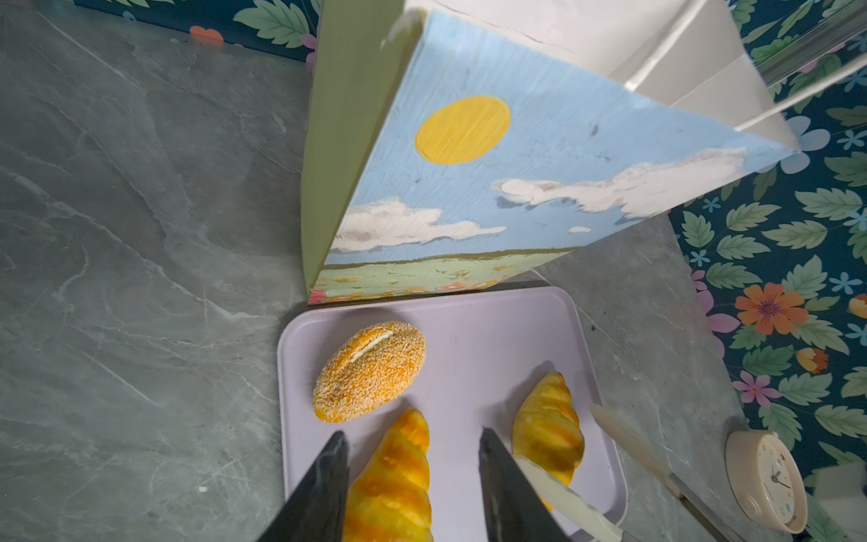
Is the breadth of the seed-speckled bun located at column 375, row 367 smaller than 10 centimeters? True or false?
True.
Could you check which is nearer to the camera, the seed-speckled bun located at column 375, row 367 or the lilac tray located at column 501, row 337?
The seed-speckled bun.
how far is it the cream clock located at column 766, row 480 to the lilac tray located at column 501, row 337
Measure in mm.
475 millimeters.
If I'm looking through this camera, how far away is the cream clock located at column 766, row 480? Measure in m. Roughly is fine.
0.45 meters.
